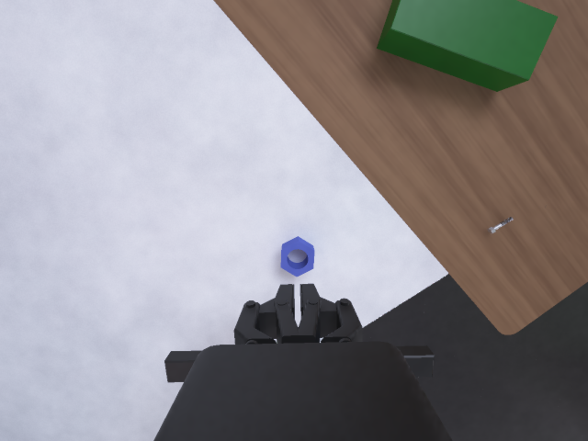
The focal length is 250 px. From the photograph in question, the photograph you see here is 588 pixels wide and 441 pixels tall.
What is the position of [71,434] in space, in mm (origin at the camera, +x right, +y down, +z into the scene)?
(-216, 207, 242)

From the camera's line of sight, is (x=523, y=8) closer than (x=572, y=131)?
Yes

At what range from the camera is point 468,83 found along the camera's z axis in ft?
0.592

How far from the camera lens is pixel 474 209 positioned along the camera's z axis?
0.200 metres

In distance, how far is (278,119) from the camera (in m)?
0.184

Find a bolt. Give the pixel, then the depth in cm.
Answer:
[499, 225], 19.9 cm

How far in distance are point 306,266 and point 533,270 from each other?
0.637 feet

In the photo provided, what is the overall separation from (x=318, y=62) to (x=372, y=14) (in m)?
0.047

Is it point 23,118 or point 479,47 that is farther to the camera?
point 23,118

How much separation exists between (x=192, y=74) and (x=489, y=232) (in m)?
0.259

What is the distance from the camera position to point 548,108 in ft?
0.606

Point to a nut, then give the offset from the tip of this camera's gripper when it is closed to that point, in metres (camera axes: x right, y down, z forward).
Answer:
(299,265), offset (0.003, -0.007, 0.053)

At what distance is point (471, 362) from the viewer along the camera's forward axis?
1263 mm

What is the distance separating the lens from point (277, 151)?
18.9 centimetres

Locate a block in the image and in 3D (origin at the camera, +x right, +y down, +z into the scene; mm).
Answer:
[469, 38], at (107, -110, 151)

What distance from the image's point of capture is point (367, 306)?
0.712 feet

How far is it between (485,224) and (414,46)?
145 millimetres

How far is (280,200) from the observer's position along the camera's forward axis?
197mm

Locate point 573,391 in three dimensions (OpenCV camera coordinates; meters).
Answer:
(1.467, 0.898, 1.309)

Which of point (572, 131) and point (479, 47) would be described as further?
point (572, 131)
